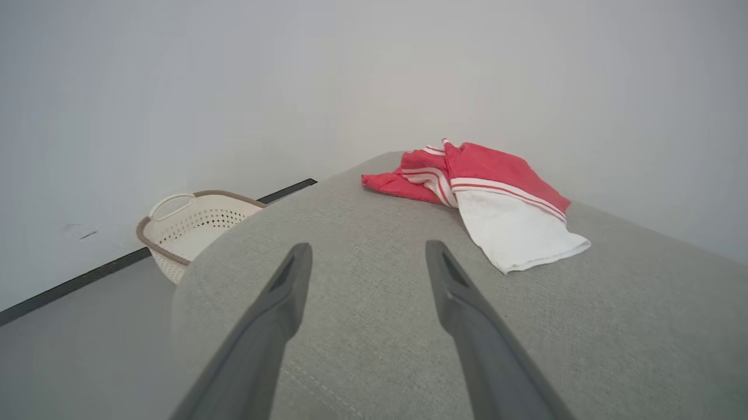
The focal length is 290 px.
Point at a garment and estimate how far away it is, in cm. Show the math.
Location: (474, 178)
Endpoints: (411, 152), (574, 254)
Size in the image = sqrt((574 - 411)^2 + (254 - 152)^2) = 192 px
True size ≈ 23.8 cm
Distance from the camera = focal length * true size / size in the image = 290 * 23.8 / 192 = 35.9 cm
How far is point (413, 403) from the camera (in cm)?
20.4
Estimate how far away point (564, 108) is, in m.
0.60
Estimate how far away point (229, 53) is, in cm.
66.6
